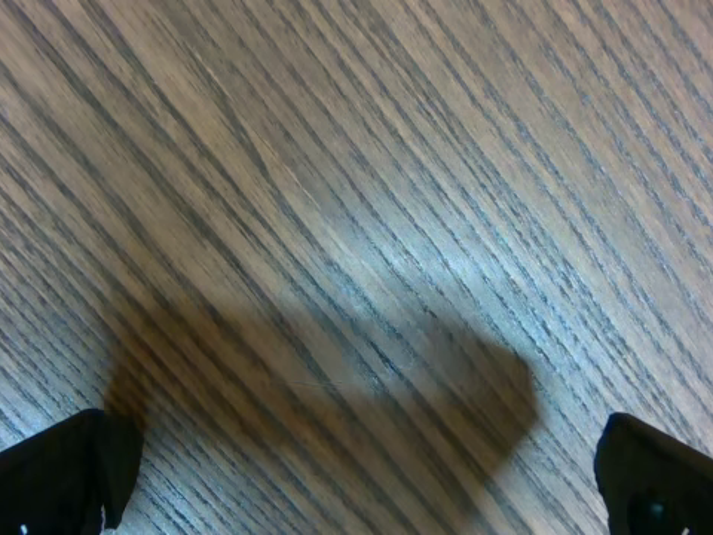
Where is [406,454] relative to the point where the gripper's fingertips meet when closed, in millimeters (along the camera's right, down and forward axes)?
(14, 7, 11)

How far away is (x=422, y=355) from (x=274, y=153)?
53 millimetres

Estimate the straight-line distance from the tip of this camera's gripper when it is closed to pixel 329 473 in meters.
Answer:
0.014

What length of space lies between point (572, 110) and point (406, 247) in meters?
0.049

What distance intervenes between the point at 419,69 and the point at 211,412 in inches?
3.27

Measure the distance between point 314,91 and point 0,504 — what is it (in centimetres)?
8.6

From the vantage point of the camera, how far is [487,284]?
0.107 m

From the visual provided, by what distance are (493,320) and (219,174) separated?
66mm

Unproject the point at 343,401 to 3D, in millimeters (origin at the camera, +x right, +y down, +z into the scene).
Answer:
(-3, 29, 103)

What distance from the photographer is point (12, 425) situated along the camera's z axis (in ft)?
0.301

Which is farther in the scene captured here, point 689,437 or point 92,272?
point 689,437

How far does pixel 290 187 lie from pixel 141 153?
0.029 meters

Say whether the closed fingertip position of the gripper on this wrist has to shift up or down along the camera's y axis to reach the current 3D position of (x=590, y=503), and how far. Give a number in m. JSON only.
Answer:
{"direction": "down", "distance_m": 0.022}

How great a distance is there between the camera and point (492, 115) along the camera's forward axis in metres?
0.105

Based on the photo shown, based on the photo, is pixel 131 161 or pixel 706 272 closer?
pixel 131 161

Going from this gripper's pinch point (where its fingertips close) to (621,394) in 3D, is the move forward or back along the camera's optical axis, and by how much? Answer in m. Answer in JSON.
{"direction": "forward", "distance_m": 0.020}

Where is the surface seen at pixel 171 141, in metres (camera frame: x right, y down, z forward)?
(-0.036, -0.024, 0.093)

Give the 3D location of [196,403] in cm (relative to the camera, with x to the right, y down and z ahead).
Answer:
(-3.3, 2.8, 9.7)

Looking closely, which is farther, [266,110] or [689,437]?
[689,437]

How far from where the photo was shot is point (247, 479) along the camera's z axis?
10.1 centimetres

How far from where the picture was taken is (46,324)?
91 millimetres

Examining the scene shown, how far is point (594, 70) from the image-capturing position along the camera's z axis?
10.8 cm

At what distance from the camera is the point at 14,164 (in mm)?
88

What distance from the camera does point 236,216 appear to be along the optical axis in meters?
0.096

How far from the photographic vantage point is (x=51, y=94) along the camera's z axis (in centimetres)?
8.9
